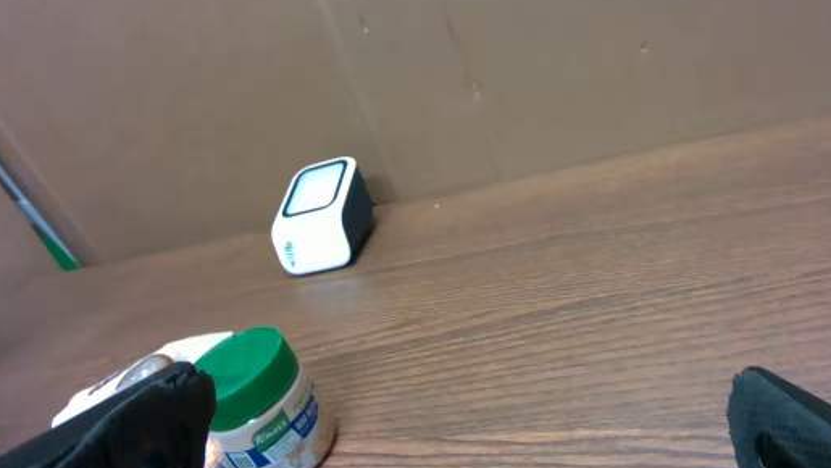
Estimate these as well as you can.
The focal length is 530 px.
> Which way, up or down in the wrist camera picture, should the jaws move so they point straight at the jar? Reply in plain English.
Direction: down.
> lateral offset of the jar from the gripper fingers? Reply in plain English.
I'd say 0.124 m left.
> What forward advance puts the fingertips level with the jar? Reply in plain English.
About 0.150 m, forward only.
